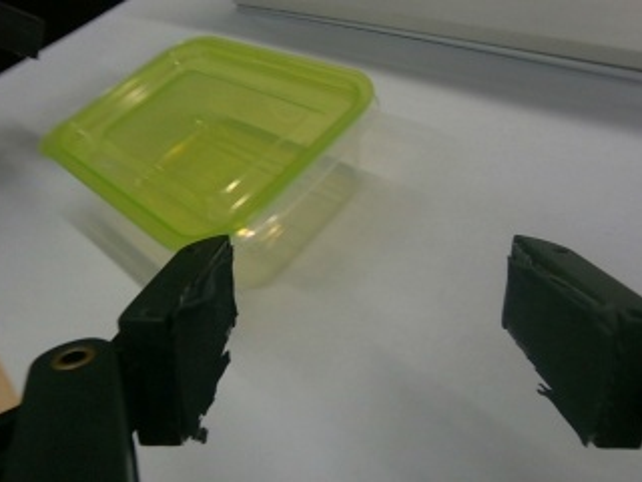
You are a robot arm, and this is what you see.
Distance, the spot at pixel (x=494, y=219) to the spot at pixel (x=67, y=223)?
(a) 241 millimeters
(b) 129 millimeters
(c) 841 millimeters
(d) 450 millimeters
(a) 241 millimeters
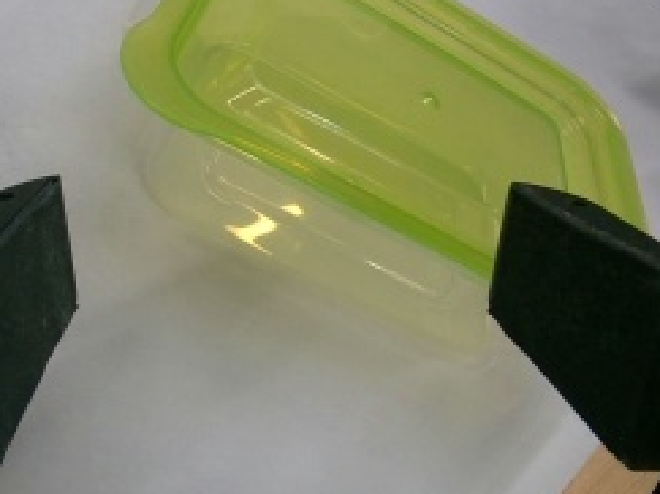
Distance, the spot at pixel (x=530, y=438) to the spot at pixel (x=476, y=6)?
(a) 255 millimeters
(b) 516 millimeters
(a) 255 millimeters
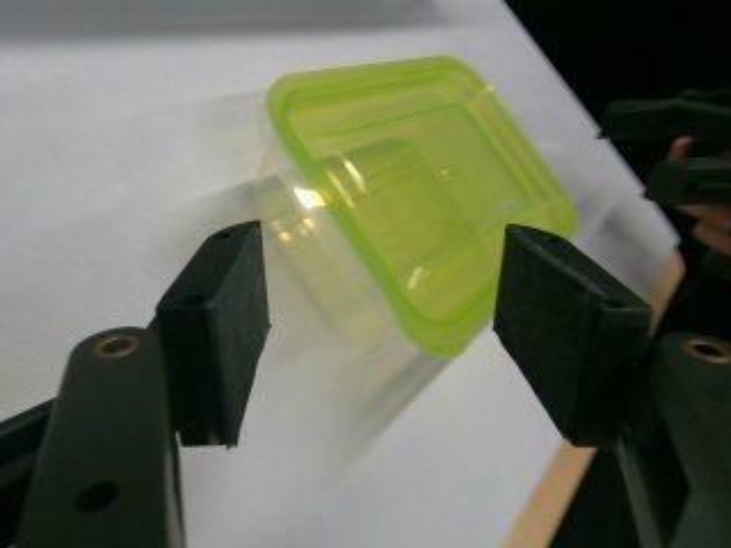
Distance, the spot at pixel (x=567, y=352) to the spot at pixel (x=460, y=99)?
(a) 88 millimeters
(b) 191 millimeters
(b) 191 millimeters
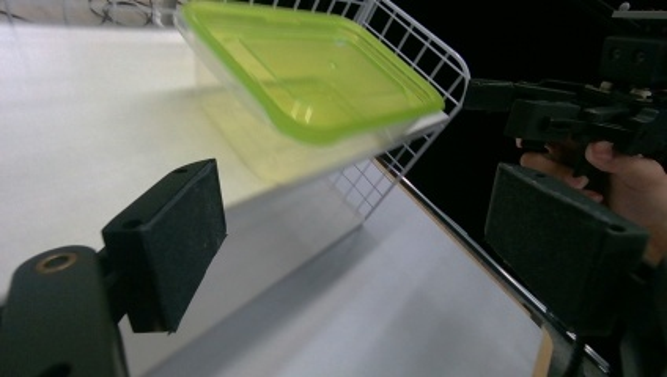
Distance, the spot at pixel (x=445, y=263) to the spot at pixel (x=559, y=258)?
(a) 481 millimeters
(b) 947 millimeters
(a) 481 millimeters
